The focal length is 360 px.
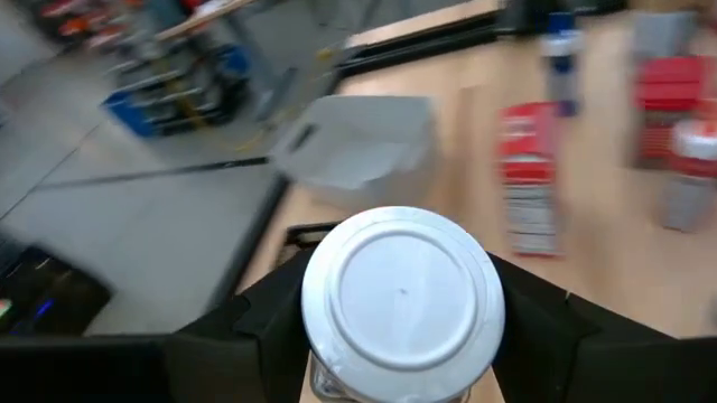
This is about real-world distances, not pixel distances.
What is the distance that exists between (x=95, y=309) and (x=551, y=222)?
2.395 metres

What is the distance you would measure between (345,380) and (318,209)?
1.437ft

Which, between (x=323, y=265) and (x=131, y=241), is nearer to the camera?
(x=323, y=265)

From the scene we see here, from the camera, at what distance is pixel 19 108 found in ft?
16.893

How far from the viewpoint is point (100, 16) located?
96.76 inches

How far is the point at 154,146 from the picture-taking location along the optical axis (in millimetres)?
3225

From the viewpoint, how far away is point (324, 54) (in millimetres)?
3091

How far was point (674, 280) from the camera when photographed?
0.280 m

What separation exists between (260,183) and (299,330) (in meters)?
2.193

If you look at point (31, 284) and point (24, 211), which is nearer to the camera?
point (31, 284)

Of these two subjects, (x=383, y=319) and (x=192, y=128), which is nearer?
(x=383, y=319)

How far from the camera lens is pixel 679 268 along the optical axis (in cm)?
28.4

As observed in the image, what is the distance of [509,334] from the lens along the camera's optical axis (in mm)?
80

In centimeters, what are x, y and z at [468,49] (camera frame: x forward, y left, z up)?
(61.2, -18.2, 26.3)

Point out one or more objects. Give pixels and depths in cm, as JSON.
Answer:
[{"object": "white lid", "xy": [325, 302], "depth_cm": 7.7}]

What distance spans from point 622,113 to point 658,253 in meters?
0.182

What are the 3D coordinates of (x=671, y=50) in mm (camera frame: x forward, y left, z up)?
(366, -317, 157)

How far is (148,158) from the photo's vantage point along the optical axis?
10.126ft
